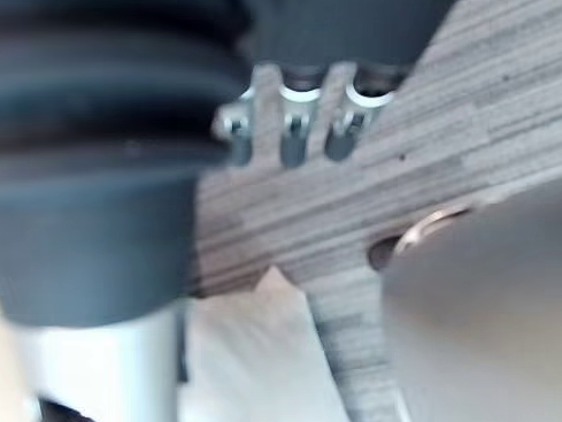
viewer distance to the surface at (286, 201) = 63.4 cm
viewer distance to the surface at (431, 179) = 57.7 cm
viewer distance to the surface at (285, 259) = 61.4 cm
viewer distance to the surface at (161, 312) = 7.7 cm
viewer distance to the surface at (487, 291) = 13.5 cm
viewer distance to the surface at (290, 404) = 42.1 cm
